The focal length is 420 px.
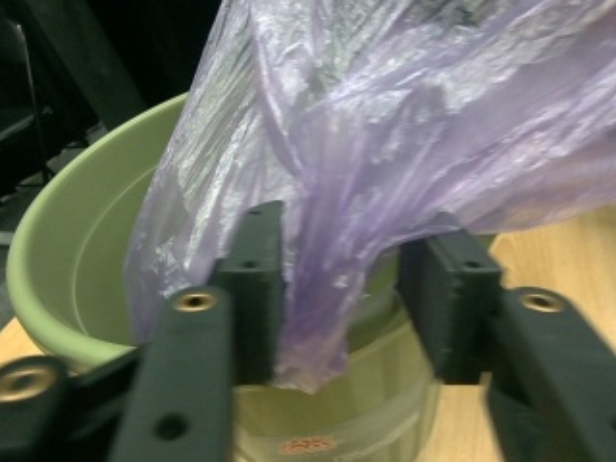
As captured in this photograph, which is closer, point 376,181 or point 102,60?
point 376,181

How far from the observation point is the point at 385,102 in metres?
0.11

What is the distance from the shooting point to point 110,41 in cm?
129.1

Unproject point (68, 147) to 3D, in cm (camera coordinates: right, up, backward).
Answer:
(-116.2, 40.6, -200.8)

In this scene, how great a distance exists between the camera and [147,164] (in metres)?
0.26

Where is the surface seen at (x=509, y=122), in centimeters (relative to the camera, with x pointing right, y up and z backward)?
(5.5, 3.0, -11.3)

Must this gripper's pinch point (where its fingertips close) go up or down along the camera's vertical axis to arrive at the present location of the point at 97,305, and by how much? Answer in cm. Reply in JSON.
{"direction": "down", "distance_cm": 3.0}

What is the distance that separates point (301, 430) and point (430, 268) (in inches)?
4.20

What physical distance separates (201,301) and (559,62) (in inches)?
4.77

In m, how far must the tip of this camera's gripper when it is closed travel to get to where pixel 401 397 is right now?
0.10

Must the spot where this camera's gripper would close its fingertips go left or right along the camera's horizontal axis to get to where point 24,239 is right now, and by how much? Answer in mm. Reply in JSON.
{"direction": "left", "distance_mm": 130}

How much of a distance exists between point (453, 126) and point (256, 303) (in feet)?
0.23

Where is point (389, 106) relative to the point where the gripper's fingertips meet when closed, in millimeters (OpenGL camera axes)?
(12, 40, -1)

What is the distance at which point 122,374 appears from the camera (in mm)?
68

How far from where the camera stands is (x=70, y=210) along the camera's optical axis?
0.683 feet

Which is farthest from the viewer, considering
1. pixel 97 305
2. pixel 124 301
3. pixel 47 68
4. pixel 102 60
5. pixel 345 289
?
pixel 47 68

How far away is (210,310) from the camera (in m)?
0.07

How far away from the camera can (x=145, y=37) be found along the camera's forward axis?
132.3 cm

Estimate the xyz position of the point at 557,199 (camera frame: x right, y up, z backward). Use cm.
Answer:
(6.7, 0.8, -11.1)

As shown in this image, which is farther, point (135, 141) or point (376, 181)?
point (135, 141)

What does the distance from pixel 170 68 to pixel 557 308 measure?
4.866 ft

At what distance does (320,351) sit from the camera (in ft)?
0.34

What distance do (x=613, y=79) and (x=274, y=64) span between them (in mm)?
101

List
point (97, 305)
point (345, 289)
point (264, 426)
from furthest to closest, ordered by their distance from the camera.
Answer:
point (97, 305), point (264, 426), point (345, 289)

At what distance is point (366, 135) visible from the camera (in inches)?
4.31

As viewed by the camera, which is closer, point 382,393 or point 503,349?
point 503,349

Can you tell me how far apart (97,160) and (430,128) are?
0.627ft
